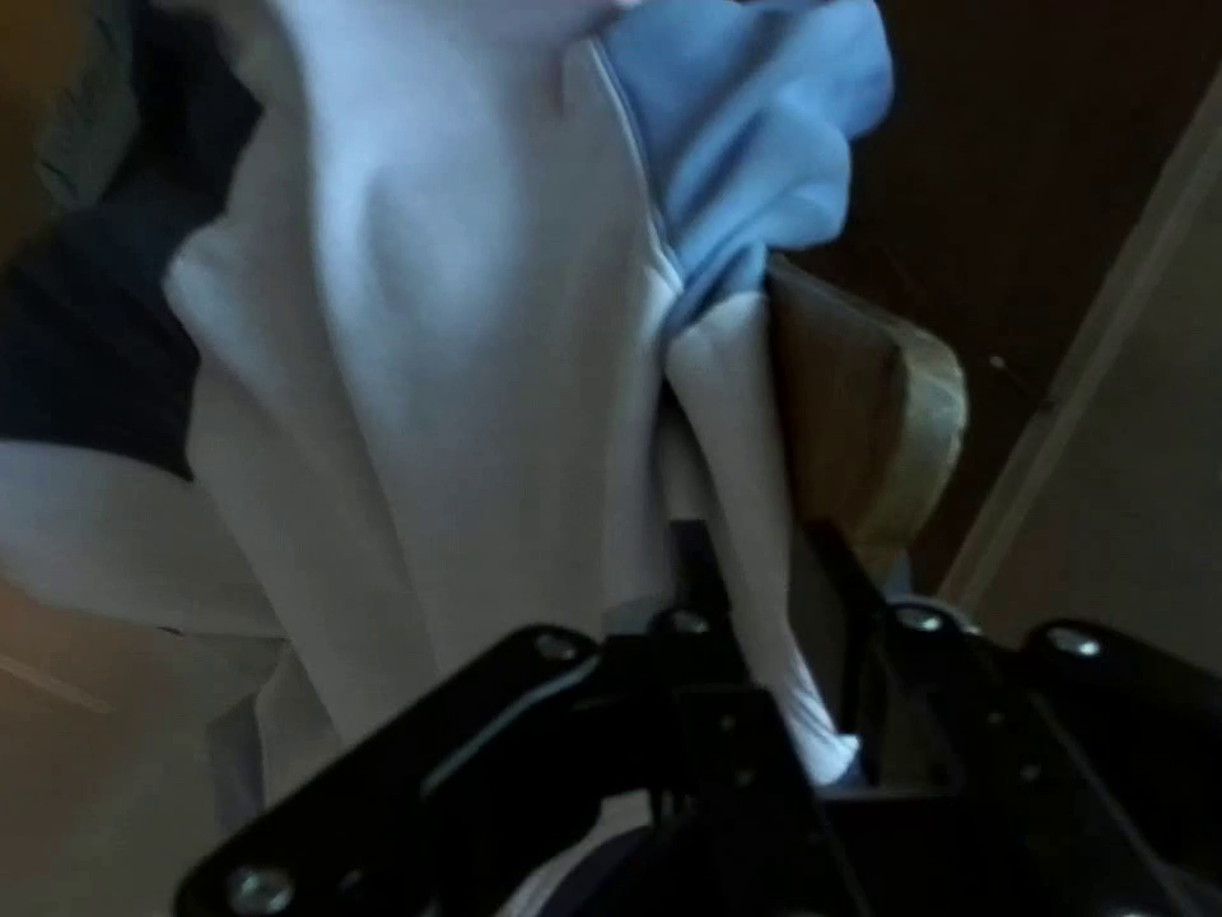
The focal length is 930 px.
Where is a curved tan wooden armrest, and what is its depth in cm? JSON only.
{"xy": [866, 373], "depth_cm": 20.8}
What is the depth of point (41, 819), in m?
1.10
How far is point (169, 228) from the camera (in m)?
0.46
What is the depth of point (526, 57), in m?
0.41
